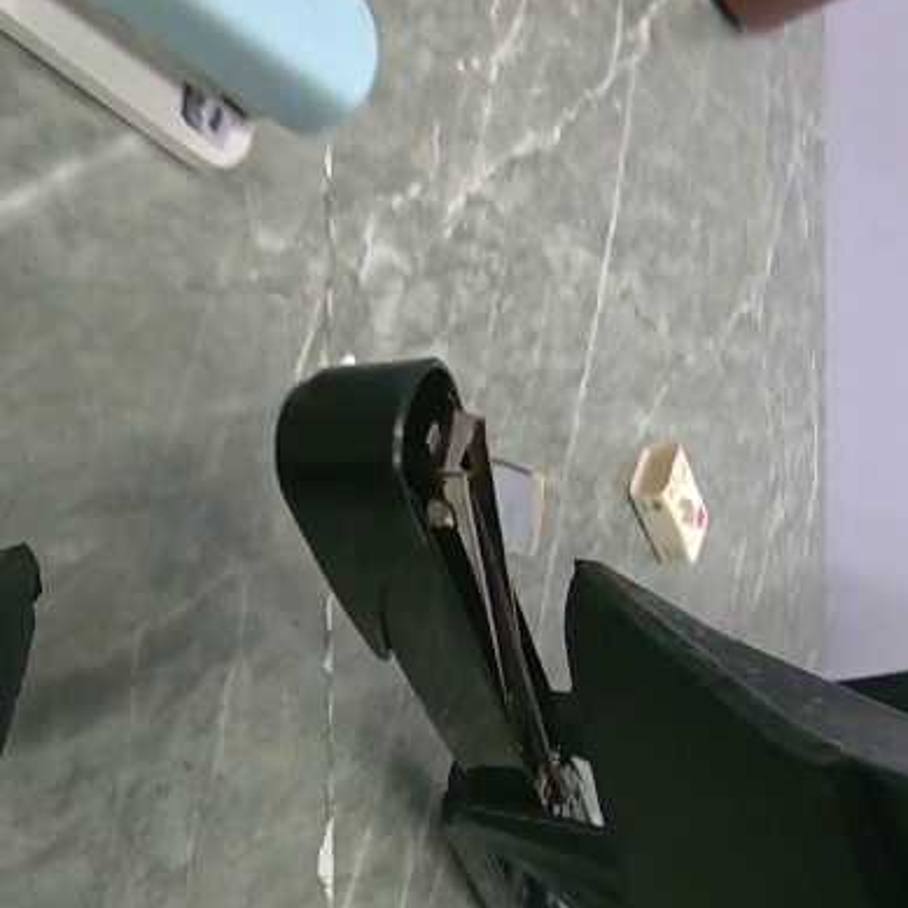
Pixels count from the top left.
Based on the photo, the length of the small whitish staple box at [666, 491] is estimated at 6 centimetres.
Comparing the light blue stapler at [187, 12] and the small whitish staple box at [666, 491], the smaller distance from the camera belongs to the light blue stapler.
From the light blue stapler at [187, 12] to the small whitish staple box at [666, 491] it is 31 centimetres.
